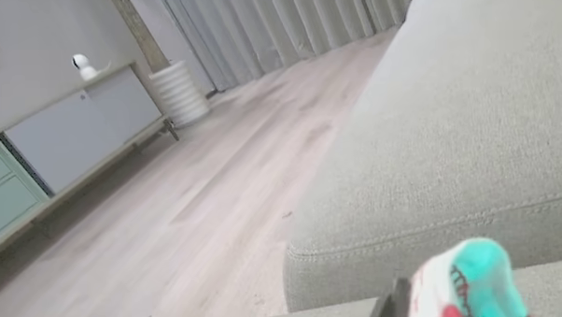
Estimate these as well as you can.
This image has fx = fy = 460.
- Estimate the camera's range to the point at (171, 6). Answer in a sentence.
- It's roughly 3.96 m from the lens.
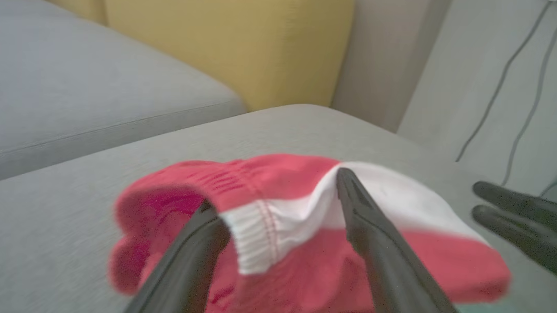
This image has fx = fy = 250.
- Estimate the camera's range to the point at (149, 115). Answer in a sentence.
- It's roughly 0.47 m from the lens.
